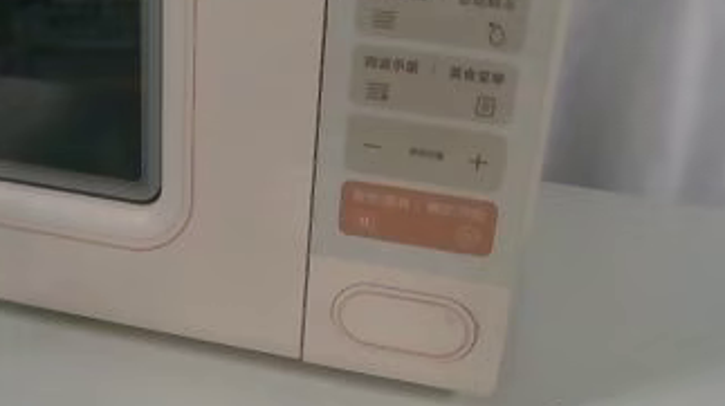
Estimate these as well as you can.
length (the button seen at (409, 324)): 2.3 in
